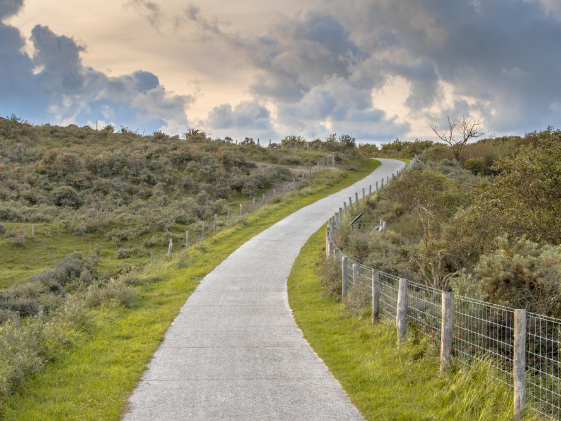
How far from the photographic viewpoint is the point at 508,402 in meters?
5.69

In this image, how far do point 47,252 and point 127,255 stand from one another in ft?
14.3

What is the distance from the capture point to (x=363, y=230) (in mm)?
23184

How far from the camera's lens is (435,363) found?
6.98 m

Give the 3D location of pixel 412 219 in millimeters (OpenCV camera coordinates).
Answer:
(6150, 441, 21098)

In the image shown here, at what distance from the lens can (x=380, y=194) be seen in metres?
31.3

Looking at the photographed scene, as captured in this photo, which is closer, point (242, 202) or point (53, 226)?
point (53, 226)

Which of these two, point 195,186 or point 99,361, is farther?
point 195,186

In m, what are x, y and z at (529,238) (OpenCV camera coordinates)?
(6.54, 0.74, 11.81)

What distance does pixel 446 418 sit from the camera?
220 inches

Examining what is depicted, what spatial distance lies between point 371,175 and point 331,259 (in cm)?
3504

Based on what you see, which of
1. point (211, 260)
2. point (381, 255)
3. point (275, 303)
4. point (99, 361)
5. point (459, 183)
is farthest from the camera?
point (459, 183)

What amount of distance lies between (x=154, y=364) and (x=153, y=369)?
0.25m

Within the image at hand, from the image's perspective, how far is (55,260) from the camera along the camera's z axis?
2456cm

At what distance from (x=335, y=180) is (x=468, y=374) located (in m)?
38.6

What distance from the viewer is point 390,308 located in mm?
9238

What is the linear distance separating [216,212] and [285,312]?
26.3 metres

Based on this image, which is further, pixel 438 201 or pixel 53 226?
pixel 53 226

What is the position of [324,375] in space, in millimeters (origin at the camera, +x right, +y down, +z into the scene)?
(679, 2575, 7078)

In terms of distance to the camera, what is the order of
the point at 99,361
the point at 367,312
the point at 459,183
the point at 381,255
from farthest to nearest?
1. the point at 459,183
2. the point at 381,255
3. the point at 367,312
4. the point at 99,361

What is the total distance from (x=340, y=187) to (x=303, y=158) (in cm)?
1537

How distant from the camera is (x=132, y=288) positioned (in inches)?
500

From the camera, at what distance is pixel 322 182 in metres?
43.3
